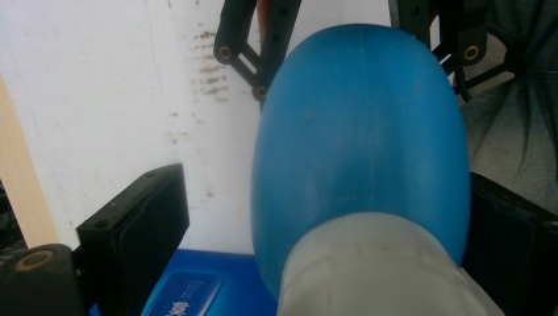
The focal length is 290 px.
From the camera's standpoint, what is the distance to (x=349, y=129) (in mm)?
62

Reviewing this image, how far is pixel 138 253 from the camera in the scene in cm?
7.1

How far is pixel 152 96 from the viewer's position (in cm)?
32.0

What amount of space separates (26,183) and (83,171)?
107 mm

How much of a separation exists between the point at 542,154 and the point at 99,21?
55.4 cm

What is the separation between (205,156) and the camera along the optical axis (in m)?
0.334

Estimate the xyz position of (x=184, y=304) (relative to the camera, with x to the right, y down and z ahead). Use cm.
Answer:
(-9.9, 15.3, 29.6)

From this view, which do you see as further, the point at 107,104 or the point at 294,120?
the point at 107,104

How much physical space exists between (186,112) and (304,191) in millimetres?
278

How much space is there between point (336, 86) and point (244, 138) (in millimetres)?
264

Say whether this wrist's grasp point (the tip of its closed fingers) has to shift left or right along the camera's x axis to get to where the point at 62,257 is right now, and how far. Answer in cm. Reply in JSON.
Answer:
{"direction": "left", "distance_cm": 5.5}

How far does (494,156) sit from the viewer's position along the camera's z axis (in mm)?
386

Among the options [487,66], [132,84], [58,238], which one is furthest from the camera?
[487,66]

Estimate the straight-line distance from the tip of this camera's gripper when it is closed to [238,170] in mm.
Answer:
227

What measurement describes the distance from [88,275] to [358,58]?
0.263 feet

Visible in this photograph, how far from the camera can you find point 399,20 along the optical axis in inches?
4.07

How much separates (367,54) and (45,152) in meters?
0.440

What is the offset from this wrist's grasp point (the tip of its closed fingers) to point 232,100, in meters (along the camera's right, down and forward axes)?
(-0.060, -0.070, 0.195)

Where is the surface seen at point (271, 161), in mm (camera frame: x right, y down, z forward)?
(-2, 1, 77)

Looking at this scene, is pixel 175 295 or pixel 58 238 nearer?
pixel 175 295

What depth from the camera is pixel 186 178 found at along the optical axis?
0.348m

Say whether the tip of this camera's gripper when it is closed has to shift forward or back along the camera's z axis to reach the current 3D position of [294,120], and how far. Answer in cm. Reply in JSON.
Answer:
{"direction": "back", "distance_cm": 3.9}

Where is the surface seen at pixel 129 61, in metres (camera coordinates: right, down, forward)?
(-0.164, -0.106, 0.311)

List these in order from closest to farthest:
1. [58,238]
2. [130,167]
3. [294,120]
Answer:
[294,120], [130,167], [58,238]

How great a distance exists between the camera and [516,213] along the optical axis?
6.5 cm

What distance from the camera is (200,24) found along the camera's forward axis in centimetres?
28.7

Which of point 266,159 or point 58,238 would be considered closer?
point 266,159
